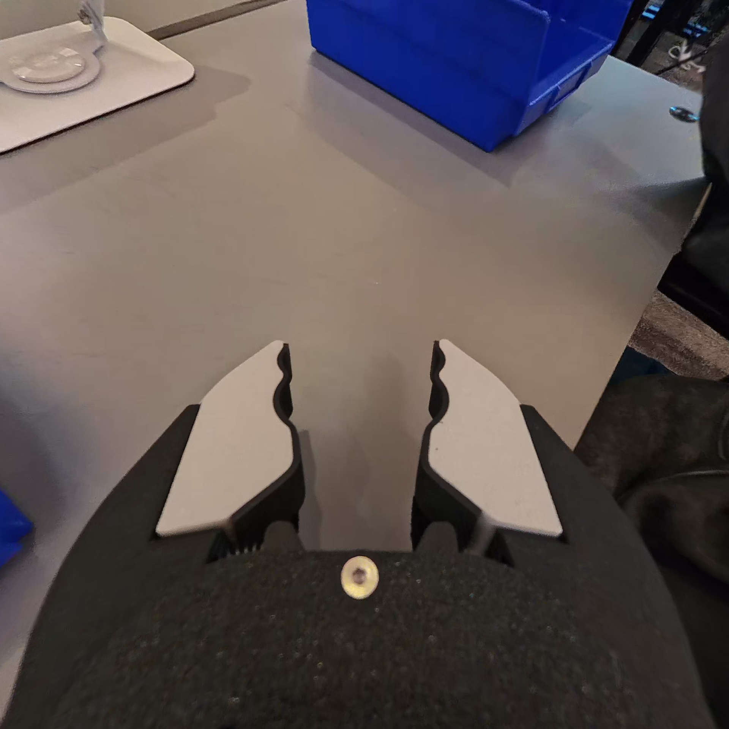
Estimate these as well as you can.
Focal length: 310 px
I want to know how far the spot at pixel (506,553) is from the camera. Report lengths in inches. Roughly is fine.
2 inches from the camera.
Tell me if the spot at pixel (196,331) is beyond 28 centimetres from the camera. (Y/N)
N
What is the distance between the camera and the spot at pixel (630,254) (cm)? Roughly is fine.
Maybe 28 centimetres.
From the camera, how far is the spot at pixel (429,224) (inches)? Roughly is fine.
The depth is 11 inches.
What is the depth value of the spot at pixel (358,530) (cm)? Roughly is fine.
17 centimetres from the camera.
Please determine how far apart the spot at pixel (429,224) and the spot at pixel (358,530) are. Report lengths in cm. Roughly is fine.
It's about 24 centimetres.
